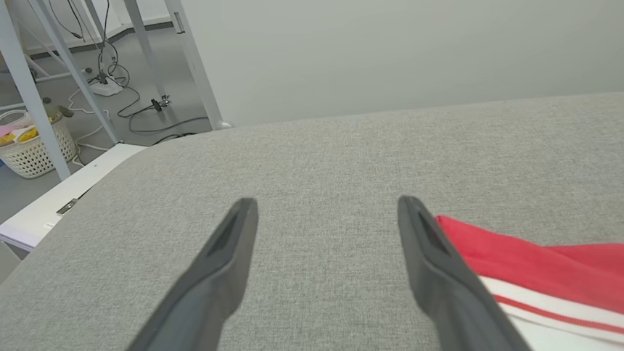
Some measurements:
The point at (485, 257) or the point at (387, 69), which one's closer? Pretty sure it's the point at (485, 257).
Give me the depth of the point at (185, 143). Close to 43.5 cm.
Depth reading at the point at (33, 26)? I'd say 249.3 cm.
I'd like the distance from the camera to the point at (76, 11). It's roughly 218.3 cm from the lens.
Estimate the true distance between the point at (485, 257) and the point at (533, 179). Approximately 10.2 cm.
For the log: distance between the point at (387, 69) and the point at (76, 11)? I get 239.9 cm.
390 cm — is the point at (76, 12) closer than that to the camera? Yes.
